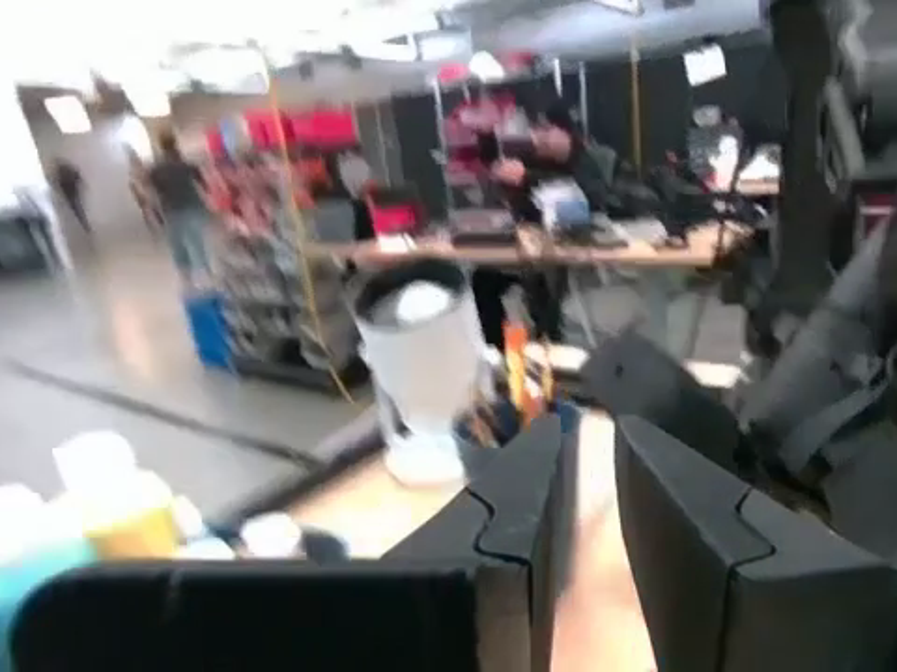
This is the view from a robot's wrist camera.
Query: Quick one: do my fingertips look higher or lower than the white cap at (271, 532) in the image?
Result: Higher.
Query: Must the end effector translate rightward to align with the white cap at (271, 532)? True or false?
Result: False.
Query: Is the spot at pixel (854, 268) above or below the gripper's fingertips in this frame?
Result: Above.
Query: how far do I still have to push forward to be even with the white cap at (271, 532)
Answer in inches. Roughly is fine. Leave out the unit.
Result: 7
